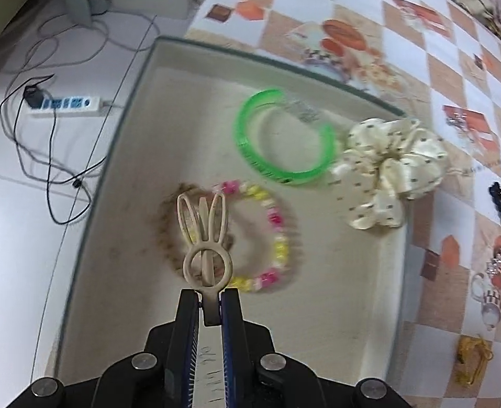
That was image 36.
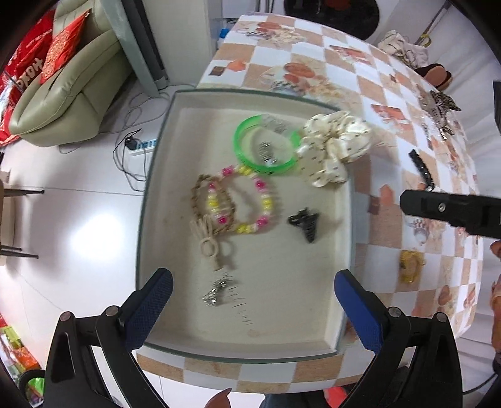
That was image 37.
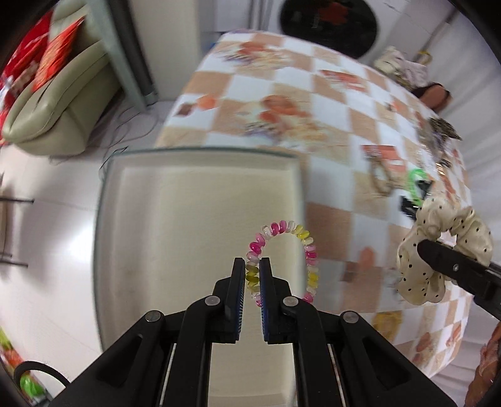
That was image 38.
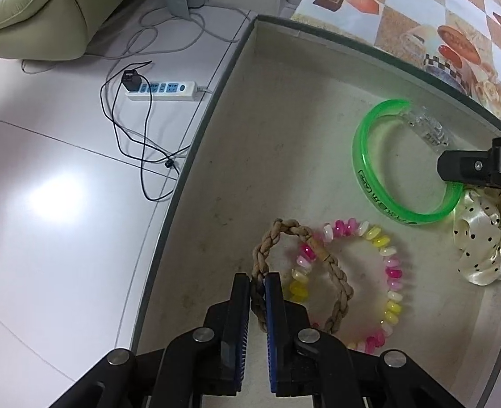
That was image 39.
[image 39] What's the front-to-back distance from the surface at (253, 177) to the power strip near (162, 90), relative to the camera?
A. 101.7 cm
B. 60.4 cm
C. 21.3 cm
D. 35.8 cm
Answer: B.
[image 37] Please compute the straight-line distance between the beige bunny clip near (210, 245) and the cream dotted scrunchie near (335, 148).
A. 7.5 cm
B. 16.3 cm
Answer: B.
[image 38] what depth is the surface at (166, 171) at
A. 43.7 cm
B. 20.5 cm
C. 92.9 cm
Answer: B.
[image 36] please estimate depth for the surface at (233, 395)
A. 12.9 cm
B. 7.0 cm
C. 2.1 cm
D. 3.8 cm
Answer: B.
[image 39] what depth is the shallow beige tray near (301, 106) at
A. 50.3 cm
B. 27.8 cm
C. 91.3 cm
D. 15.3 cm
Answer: D.
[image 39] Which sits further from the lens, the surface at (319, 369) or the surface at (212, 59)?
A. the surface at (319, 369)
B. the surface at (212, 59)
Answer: B.
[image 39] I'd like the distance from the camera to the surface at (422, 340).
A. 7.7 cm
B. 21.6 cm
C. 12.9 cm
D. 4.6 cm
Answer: C.
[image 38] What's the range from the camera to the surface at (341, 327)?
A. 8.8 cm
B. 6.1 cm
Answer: B.
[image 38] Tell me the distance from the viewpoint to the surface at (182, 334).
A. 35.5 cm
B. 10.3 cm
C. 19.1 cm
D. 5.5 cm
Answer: D.
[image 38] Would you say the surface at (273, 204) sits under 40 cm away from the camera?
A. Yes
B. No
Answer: A.
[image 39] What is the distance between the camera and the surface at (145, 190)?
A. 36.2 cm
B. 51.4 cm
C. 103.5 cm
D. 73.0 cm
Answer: D.
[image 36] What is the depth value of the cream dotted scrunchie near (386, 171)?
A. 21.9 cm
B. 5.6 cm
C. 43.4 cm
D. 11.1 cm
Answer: A.
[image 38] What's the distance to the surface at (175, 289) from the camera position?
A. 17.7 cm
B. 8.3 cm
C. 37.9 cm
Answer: A.
